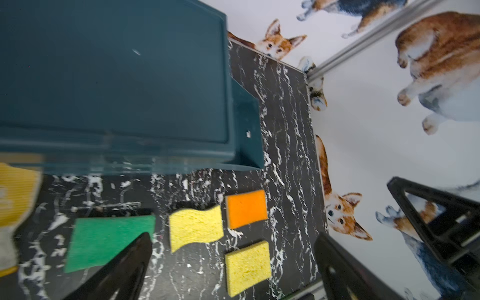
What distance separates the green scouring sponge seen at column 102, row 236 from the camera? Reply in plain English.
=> Roughly 269 mm.
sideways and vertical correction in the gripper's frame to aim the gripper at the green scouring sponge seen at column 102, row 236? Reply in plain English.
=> Move the gripper 212 mm to the left and 155 mm down.
